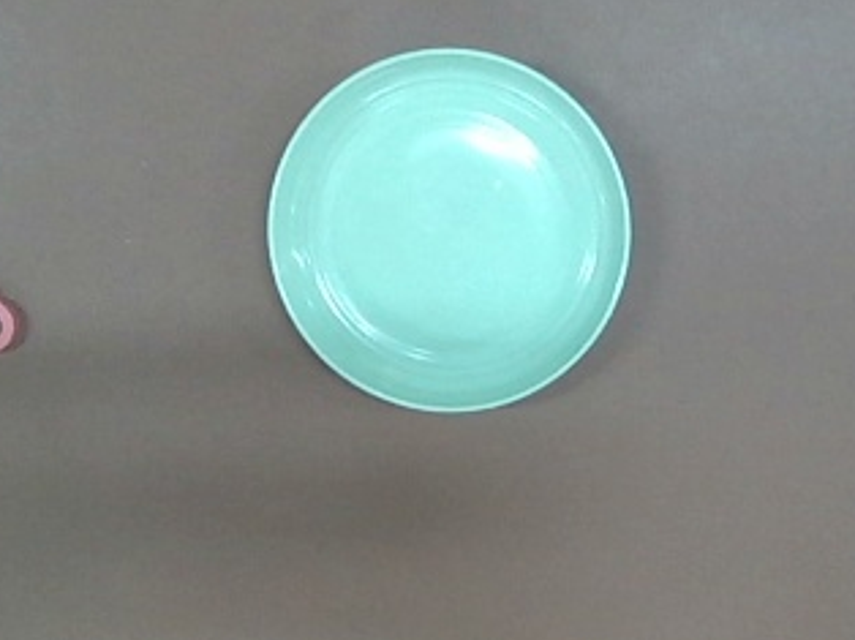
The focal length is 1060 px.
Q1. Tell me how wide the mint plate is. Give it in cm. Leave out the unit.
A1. 20

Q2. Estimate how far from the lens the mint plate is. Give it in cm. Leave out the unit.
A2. 60

